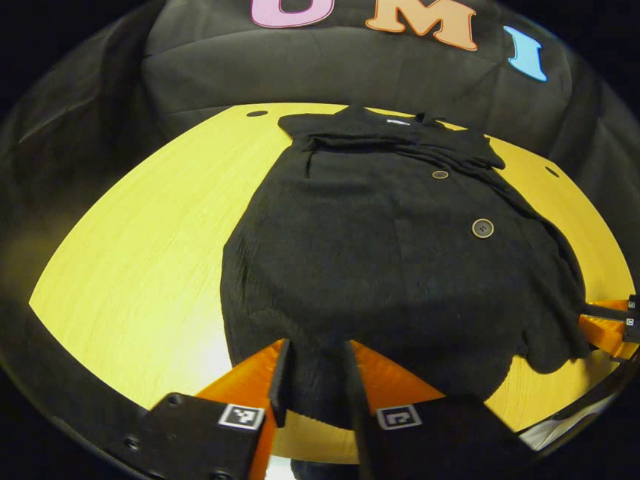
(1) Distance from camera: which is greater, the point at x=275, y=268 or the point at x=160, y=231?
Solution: the point at x=160, y=231
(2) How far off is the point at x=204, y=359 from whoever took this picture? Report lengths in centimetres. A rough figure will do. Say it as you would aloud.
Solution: thirteen centimetres
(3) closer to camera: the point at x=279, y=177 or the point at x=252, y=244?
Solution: the point at x=252, y=244
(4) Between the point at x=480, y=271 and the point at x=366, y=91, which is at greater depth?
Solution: the point at x=366, y=91
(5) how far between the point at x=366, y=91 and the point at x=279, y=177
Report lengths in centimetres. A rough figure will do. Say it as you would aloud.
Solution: fifty-two centimetres
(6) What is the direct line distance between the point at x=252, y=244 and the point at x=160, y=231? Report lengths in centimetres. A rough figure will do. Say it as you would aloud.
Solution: twelve centimetres
